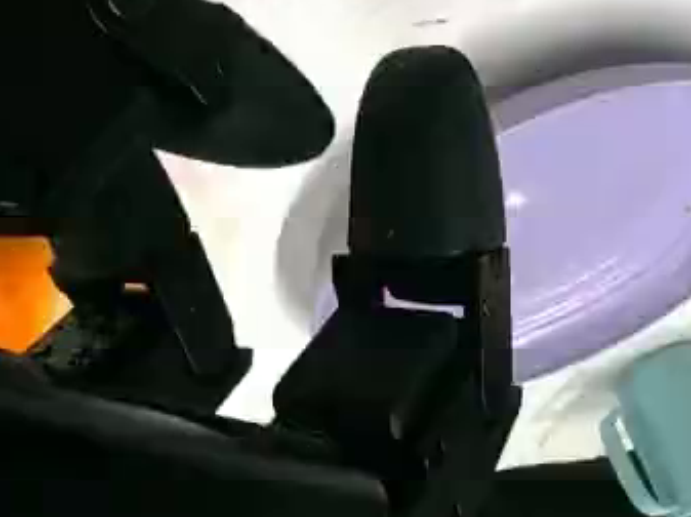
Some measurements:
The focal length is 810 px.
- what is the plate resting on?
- a white surface
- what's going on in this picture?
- a robot's black gripper fingers are over a white surface, with a light purple plate behind them, part of a teal cup-like object with a handle at the lower right and something orange at the left.
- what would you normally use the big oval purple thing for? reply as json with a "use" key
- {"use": "serving or holding food"}
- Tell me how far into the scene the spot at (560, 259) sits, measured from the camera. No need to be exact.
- The depth is 34 cm.
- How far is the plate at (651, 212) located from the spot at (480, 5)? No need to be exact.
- approx 15 cm
